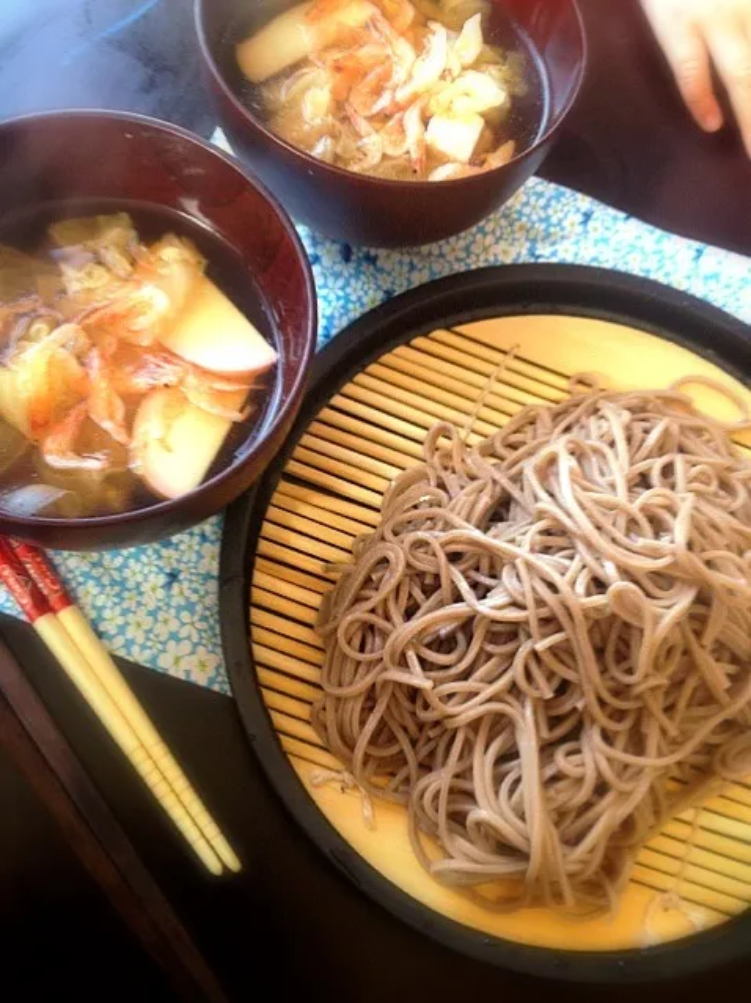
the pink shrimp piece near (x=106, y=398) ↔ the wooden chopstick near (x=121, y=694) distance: 0.11 m
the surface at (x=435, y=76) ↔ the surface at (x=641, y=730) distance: 0.27 m
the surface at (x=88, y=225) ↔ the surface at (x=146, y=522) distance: 0.13 m
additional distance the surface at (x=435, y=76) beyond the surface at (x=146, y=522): 0.10 m
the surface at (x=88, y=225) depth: 0.56 m
